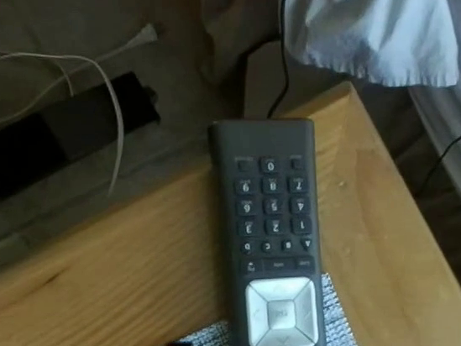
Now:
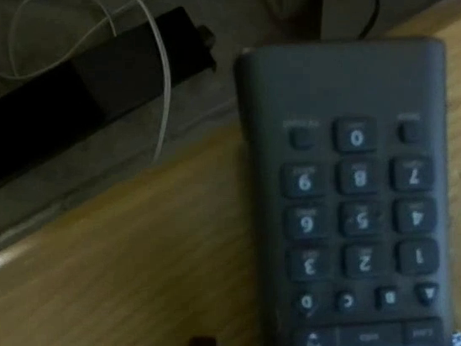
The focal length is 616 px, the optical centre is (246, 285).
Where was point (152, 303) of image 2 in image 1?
[162, 255]
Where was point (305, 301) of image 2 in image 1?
[246, 247]
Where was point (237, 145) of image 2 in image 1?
[207, 171]
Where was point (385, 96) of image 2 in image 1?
[284, 147]
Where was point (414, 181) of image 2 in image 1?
[299, 189]
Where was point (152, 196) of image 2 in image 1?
[162, 197]
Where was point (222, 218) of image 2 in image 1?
[199, 209]
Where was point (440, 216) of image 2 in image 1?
[312, 206]
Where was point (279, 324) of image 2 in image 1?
[232, 259]
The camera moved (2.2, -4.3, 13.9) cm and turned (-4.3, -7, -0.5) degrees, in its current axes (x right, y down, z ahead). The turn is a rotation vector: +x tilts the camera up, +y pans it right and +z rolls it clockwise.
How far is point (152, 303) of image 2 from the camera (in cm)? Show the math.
Same point in image 1: (162, 255)
Lens distortion: small
With the camera's turn undone = (162, 255) rotated by (4.3, 7, 0.5) degrees = (238, 208)
Parallax in y = 208 - 303 = -95 px
Pixels from centre = 208 - 285 = -77 px
Depth = (focal length * move down - pixels from centre * move ahead) / parallax = (616 * (-4.3) - (-77) * 13.9) / (-95) = (-2648.8 - (-1070.3)) / (-95) = -1578.5 / (-95) = 16.6 cm
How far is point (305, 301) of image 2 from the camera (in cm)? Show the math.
Same point in image 1: (246, 247)
Lens distortion: small
With the camera's turn undone = (246, 247) rotated by (4.3, 7, 0.5) degrees = (322, 200)
Parallax in y = 200 - 301 = -101 px
Pixels from centre = 200 - 285 = -85 px
Depth = (focal length * move down - pixels from centre * move ahead) / parallax = (616 * (-4.3) - (-85) * 13.9) / (-101) = (-2648.8 - (-1181.5)) / (-101) = -1467.3 / (-101) = 14.5 cm
